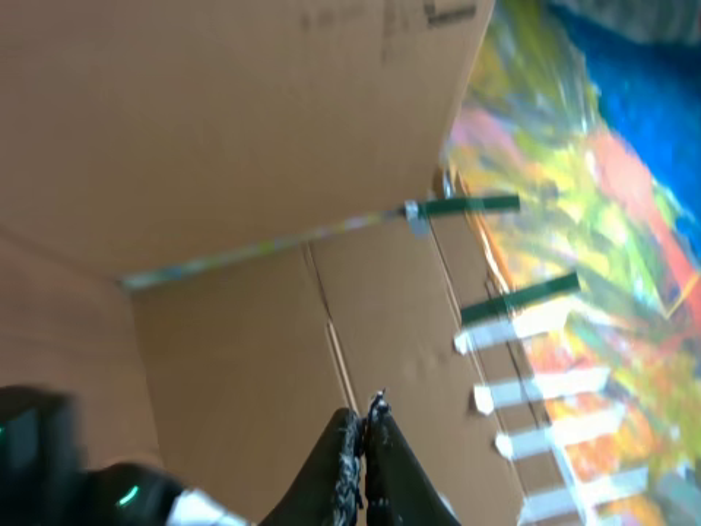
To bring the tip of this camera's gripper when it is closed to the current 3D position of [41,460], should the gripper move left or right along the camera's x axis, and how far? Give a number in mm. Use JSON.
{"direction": "left", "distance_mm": 226}

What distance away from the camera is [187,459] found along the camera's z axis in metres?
1.054

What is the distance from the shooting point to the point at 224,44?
1.726ft

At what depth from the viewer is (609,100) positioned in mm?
1276

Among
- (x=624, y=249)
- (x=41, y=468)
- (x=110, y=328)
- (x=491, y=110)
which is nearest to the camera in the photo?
(x=41, y=468)

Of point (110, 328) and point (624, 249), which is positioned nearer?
point (110, 328)

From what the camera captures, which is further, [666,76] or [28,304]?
[666,76]

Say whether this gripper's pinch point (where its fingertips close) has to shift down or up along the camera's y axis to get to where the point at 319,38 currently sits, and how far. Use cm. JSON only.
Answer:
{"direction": "up", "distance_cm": 29.8}

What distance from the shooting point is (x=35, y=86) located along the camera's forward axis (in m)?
0.506

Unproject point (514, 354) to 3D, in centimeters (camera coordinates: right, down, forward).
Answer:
(38.9, 21.6, 110.7)

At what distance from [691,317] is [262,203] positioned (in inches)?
41.49

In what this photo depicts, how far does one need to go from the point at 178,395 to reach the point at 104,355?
212 millimetres

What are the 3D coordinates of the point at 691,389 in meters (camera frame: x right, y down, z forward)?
(0.806, 0.299, 1.079)

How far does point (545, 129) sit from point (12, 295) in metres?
1.229

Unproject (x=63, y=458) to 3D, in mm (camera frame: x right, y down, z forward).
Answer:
(-211, 144, 355)

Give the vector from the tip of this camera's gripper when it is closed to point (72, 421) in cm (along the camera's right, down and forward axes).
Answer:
(-21.4, 8.7, 27.1)

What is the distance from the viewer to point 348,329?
112.5 centimetres

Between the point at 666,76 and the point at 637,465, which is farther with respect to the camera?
the point at 666,76

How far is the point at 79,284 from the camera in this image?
0.921 meters

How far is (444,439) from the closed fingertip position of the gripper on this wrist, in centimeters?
105.4

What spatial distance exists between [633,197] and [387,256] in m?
0.664

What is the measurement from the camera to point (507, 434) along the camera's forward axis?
1061 mm

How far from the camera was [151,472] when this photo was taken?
0.405 metres

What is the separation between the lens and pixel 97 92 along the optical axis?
21.22 inches

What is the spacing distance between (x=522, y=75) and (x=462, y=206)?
1.428ft

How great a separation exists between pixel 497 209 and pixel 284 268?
1.827ft

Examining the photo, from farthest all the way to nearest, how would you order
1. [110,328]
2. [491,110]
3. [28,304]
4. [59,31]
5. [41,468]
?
1. [491,110]
2. [110,328]
3. [28,304]
4. [59,31]
5. [41,468]
